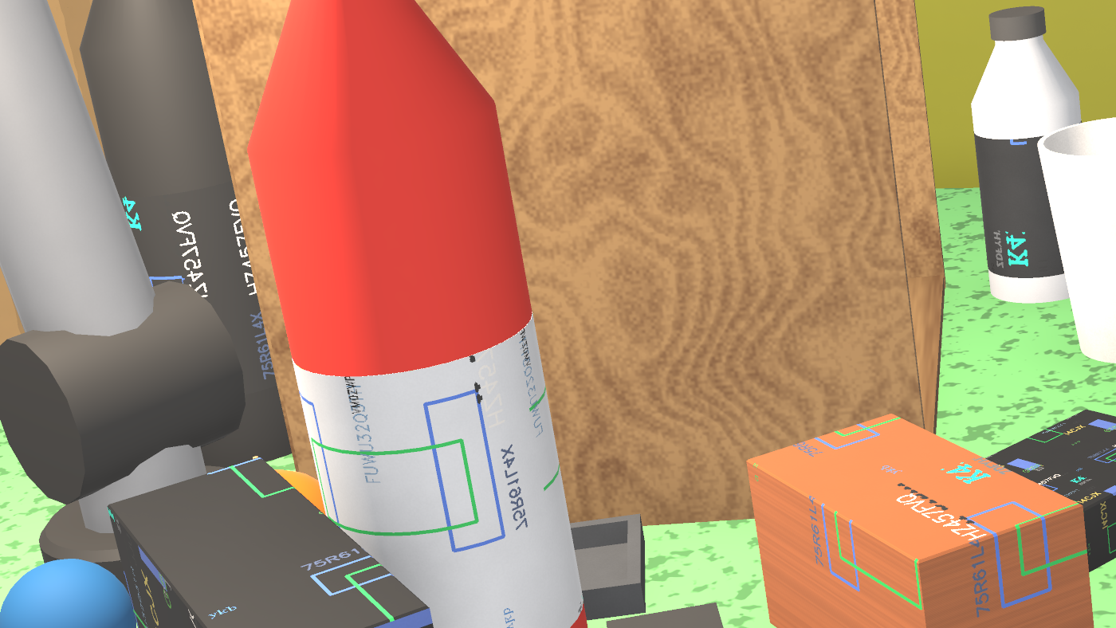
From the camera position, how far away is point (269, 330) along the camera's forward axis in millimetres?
896

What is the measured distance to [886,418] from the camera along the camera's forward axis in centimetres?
77.2

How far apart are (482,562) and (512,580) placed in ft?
0.046

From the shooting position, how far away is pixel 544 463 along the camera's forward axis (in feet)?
2.285

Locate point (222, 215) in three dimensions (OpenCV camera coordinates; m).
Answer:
(-0.176, -0.052, 1.016)

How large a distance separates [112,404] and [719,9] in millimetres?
316

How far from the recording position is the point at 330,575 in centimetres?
65.1

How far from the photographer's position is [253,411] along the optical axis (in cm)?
104.6

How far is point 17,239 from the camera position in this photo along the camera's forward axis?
0.868 metres

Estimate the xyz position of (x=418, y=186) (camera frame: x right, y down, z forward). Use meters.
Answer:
(-0.046, -0.042, 0.644)

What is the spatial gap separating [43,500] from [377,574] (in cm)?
46.4

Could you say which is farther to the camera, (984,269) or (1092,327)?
(984,269)

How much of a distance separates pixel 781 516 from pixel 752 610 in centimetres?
6.8

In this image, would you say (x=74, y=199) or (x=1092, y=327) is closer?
(x=74, y=199)

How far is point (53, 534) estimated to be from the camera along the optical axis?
90.5 cm

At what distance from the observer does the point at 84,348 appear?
862mm

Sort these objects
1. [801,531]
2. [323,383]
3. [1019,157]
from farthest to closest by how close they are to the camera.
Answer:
[1019,157]
[801,531]
[323,383]
